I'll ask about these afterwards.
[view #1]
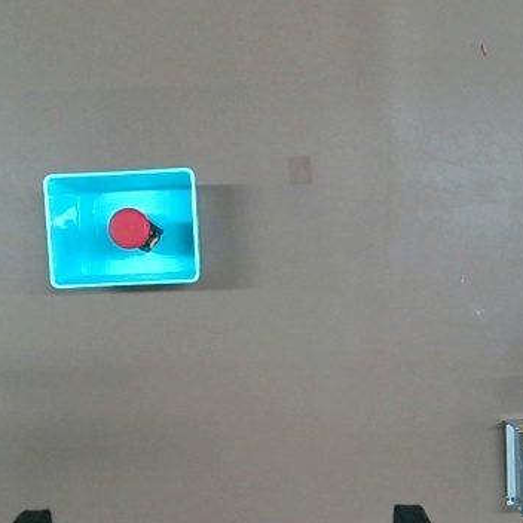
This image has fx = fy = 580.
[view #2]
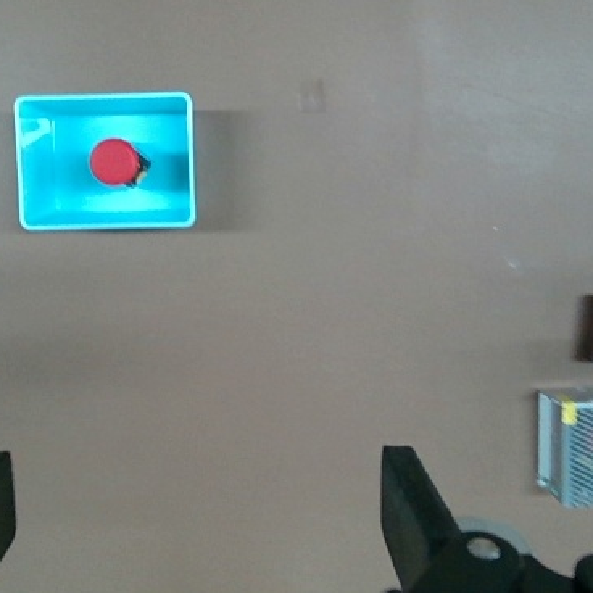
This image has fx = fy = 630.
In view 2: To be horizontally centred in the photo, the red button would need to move right.
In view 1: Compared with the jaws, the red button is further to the left in the image.
